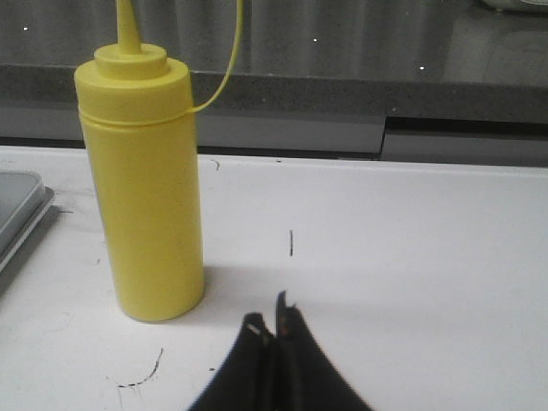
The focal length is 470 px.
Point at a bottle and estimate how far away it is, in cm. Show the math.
Pixel: (132, 90)
Edge pixels: (91, 167), (196, 152)
Size in pixels = √((196 - 91)² + (167 - 152)²) = 106 px
Real size ≈ 6.1 cm
Distance from the camera = focal length · real size / size in pixels = 470 · 6.1 / 106 = 27.0 cm
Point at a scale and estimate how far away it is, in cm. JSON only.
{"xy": [5, 203], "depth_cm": 37.5}
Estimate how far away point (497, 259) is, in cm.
39.2
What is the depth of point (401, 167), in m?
0.53
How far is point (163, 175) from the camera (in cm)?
27.9
